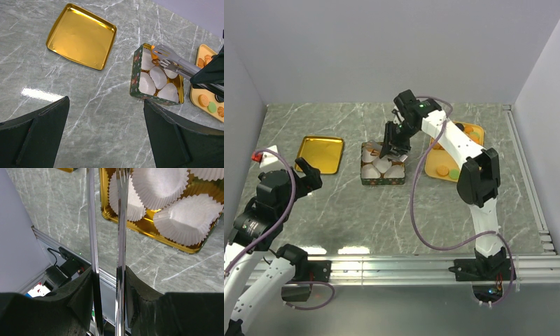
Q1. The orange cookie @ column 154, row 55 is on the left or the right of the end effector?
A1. right

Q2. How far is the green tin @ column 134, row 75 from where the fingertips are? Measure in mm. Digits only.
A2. 290

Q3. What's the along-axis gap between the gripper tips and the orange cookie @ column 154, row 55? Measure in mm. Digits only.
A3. 246

